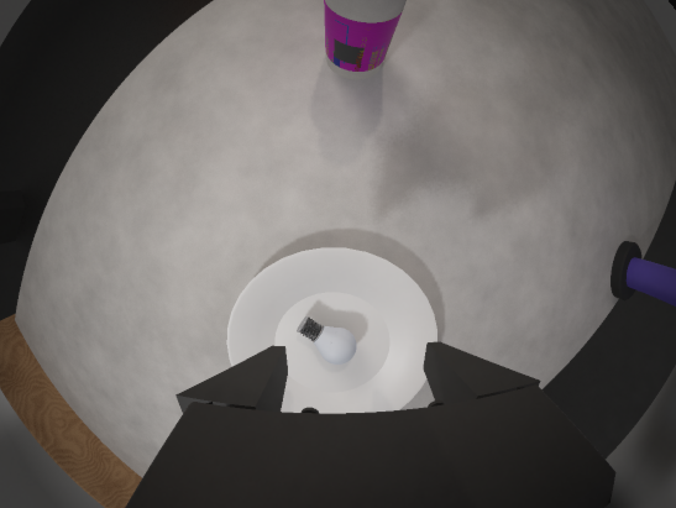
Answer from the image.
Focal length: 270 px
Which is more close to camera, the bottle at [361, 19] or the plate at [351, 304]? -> The bottle.
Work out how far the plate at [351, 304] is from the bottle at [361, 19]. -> 0.219 m.
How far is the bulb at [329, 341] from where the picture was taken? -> 0.206 m.
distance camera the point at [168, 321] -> 0.233 m.
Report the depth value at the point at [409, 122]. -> 0.211 m.
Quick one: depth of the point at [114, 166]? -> 0.205 m.
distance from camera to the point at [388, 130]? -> 0.212 m.
